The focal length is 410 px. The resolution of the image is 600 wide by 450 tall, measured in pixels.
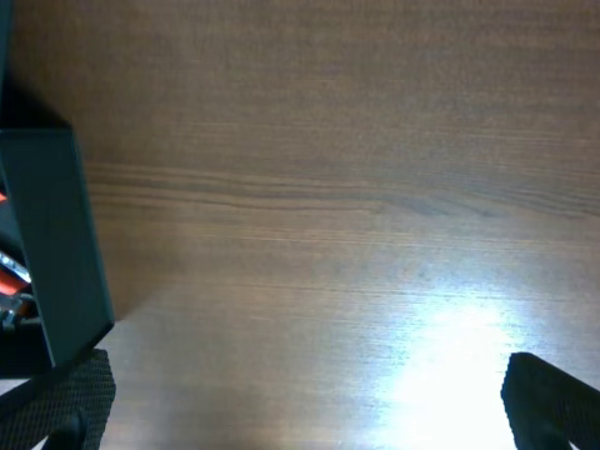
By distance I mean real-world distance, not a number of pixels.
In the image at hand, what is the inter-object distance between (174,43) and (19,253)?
0.231 meters

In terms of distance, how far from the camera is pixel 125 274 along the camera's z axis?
368 mm

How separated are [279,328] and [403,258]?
130 millimetres

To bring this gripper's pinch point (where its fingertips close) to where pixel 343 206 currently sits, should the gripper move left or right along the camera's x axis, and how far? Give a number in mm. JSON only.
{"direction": "right", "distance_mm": 35}

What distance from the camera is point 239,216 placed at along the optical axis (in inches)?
13.76

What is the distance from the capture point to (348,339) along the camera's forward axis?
1.234ft

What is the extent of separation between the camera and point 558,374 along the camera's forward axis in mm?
78

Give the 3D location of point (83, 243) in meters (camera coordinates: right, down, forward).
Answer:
(-0.182, 0.015, 0.343)

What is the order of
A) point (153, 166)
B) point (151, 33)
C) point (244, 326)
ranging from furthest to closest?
point (244, 326), point (153, 166), point (151, 33)

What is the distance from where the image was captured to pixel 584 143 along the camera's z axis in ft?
1.055

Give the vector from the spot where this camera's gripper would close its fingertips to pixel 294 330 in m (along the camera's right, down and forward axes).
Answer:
(-0.006, 0.063, 0.281)

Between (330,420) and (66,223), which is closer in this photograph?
(66,223)

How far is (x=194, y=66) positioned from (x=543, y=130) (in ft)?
0.928

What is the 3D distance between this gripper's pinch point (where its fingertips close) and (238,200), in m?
0.263

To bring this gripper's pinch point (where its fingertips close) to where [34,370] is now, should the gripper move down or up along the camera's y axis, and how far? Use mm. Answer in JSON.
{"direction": "down", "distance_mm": 77}

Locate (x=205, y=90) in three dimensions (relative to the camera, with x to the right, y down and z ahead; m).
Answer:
(-0.075, -0.107, 0.323)

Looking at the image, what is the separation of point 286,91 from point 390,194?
0.119m

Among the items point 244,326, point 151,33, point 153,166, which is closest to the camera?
point 151,33

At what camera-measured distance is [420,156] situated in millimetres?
330

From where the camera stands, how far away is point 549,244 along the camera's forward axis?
345mm

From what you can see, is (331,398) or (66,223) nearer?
(66,223)

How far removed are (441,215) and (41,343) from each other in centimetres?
36.3

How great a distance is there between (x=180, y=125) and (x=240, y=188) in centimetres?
7.0

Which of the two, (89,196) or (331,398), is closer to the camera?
(89,196)

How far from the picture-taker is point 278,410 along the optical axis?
0.401m

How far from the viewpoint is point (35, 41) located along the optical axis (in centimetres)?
31.9

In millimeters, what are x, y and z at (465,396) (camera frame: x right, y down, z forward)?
(161, 166, 388)
